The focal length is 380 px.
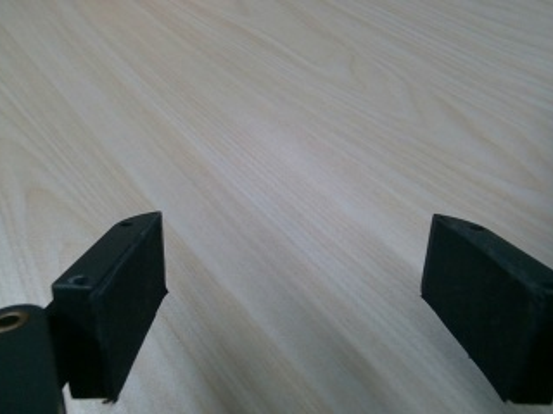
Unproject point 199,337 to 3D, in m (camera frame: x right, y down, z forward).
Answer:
(-0.025, 0.043, 0.122)

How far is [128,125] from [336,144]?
10.1cm

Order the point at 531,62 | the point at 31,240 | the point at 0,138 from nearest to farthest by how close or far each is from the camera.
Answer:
1. the point at 31,240
2. the point at 0,138
3. the point at 531,62

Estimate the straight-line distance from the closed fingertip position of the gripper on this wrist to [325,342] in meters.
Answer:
0.041

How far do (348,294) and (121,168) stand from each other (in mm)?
111

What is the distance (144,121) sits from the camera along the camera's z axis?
0.184 m

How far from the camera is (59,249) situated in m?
0.140

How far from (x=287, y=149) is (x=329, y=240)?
0.168ft

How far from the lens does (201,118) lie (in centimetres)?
18.6

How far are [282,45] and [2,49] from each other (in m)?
0.171

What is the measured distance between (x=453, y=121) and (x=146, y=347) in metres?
0.172

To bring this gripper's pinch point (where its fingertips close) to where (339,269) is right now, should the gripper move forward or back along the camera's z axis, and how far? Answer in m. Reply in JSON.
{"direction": "forward", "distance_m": 0.026}

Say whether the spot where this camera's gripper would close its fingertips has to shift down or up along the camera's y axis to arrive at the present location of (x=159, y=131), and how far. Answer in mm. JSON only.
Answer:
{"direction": "up", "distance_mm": 43}

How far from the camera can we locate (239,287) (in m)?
0.133

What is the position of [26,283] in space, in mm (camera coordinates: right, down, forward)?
(-91, 28, 131)

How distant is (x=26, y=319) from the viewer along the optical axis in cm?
5.8

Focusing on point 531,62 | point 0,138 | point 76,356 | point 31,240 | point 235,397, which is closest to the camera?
point 76,356

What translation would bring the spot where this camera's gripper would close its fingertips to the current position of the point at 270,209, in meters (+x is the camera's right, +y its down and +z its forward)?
(-0.006, -0.005, 0.042)

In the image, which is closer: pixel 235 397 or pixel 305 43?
pixel 235 397

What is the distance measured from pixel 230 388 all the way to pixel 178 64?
0.175m

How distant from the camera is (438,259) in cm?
9.5

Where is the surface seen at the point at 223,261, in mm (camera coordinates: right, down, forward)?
(-20, 20, 139)

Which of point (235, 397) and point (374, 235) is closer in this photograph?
point (235, 397)

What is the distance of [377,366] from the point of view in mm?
119

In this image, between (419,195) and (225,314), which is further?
(419,195)

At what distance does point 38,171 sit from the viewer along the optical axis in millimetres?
163

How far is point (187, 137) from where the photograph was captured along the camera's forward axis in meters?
0.178
